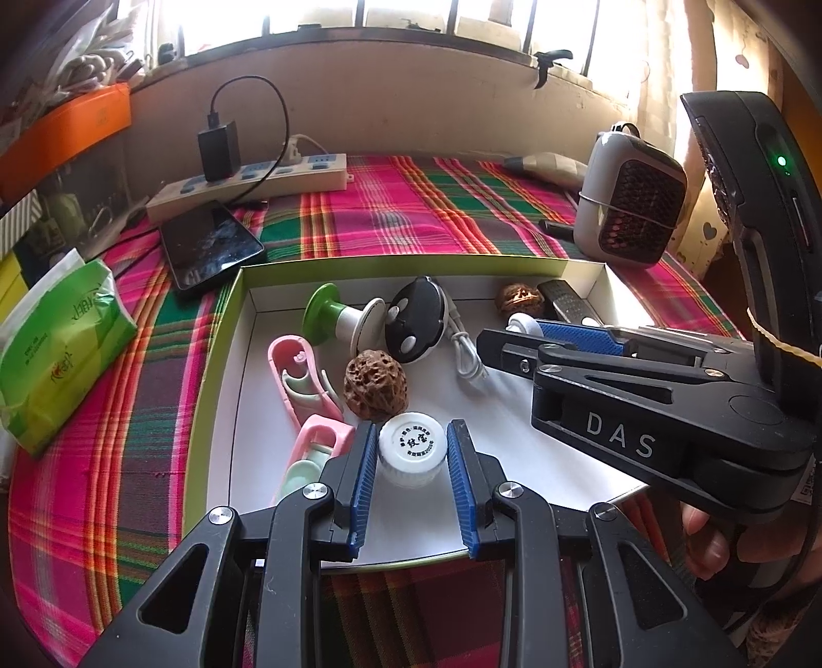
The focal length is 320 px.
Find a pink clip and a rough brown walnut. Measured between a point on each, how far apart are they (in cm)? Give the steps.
Pink clip: pixel (306, 393), depth: about 13.2 cm
Rough brown walnut: pixel (375, 386), depth: about 12.2 cm
Gap across the image: about 3.2 cm
Depth gap = 13.2 - 12.2 = 1.0 cm
Distance = sqrt(gap across the image^2 + depth gap^2) = sqrt(3.2^2 + 1.0^2) = 3.4 cm
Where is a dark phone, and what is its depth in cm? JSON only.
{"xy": [206, 244], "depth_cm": 21.5}
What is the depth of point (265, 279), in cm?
16.1
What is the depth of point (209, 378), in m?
0.11
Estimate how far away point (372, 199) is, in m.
0.30
